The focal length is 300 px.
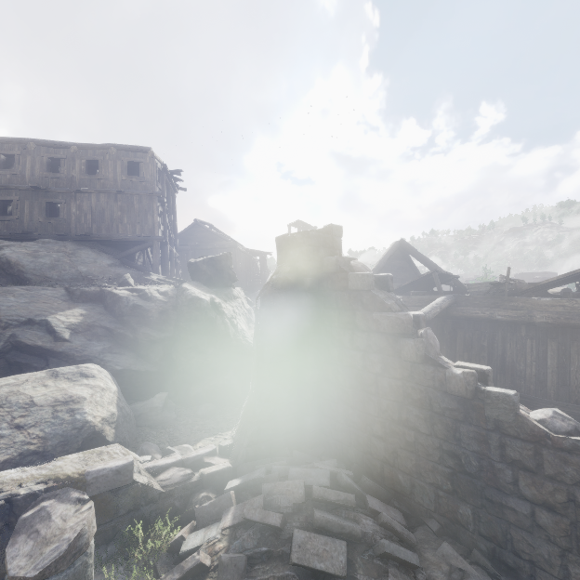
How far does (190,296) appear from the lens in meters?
11.9

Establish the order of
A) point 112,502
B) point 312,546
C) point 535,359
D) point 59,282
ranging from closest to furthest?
point 312,546, point 112,502, point 535,359, point 59,282

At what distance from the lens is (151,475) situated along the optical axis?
5428 millimetres

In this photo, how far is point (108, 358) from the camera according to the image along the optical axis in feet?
35.3

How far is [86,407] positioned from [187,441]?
3.15 m

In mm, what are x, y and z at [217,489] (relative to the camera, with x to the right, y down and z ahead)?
(-1380, 3821, 5716)

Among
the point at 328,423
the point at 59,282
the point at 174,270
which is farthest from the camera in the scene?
the point at 174,270

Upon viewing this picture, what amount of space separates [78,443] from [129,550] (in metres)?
2.85

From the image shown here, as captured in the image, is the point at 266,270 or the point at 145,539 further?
the point at 266,270

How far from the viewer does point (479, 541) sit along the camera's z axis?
4.58 m

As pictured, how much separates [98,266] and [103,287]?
4147 mm

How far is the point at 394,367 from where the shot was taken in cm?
563

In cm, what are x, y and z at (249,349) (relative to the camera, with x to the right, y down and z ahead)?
(-179, 261, 1313)

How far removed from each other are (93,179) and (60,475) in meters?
18.8

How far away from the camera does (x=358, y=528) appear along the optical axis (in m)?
4.33

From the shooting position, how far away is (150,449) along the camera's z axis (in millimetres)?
7436

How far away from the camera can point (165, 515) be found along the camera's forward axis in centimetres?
487

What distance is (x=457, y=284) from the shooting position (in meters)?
12.0

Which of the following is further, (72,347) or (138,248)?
(138,248)

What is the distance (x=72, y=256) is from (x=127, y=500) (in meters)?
15.9

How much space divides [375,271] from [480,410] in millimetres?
11289

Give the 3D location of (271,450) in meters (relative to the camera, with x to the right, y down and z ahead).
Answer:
(-0.40, 3.55, 6.60)

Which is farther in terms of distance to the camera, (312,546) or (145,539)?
(145,539)
